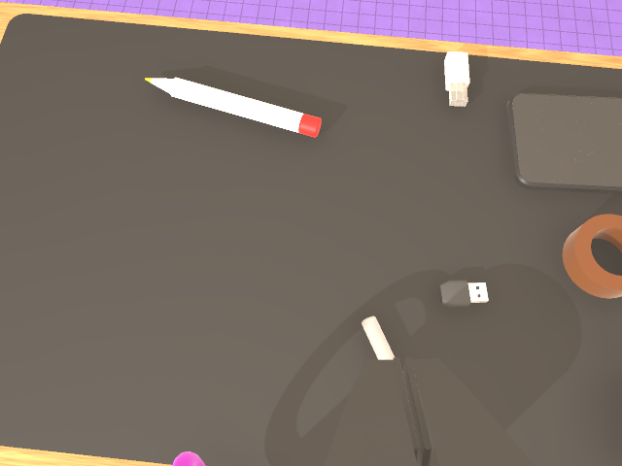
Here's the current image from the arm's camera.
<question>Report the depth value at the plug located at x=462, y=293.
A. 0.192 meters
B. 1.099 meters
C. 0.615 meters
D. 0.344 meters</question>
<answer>D. 0.344 meters</answer>
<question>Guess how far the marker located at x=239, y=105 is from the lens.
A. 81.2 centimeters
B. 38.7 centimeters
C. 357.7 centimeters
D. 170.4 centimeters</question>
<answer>B. 38.7 centimeters</answer>
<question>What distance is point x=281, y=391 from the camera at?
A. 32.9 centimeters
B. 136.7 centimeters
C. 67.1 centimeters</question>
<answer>A. 32.9 centimeters</answer>
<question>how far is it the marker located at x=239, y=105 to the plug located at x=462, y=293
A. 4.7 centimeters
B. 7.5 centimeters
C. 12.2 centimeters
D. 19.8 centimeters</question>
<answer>D. 19.8 centimeters</answer>
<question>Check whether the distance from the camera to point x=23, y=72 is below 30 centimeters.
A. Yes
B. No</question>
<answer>B. No</answer>
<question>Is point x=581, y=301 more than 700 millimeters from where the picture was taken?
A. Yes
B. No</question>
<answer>B. No</answer>
